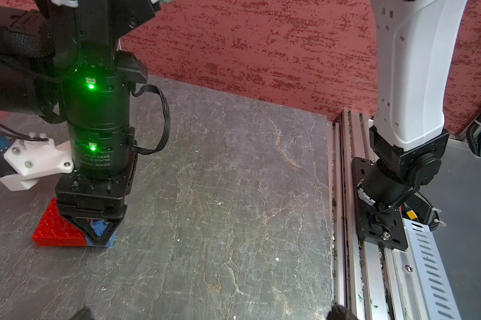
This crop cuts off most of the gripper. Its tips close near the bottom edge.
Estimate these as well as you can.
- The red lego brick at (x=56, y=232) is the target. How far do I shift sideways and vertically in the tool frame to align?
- 20.8 cm left, 11.0 cm down
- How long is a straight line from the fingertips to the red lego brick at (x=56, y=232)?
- 30.6 cm
